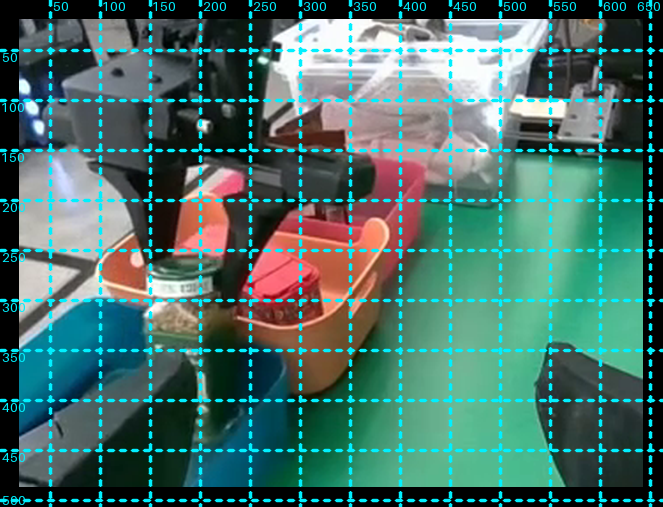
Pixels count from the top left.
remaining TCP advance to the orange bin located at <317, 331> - 24.3 centimeters
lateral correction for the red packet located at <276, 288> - left
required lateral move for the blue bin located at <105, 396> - left
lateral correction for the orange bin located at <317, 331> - left 0.8 centimeters
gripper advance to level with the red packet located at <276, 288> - 27.2 centimeters
